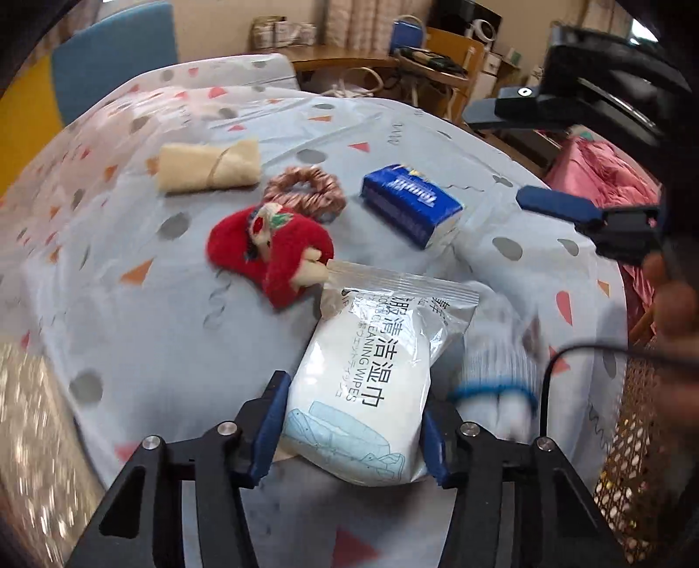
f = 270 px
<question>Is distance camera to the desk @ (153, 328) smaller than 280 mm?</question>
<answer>Yes.</answer>
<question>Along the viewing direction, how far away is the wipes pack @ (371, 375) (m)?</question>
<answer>Approx. 0.103 m.</answer>
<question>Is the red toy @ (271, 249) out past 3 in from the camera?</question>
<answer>Yes.</answer>
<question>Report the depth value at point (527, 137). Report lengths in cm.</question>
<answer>Approx. 146.0 cm.</answer>
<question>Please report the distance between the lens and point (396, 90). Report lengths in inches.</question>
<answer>Approx. 45.6 in.</answer>
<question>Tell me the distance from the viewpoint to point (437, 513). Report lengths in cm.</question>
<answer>Approx. 10.5 cm.</answer>
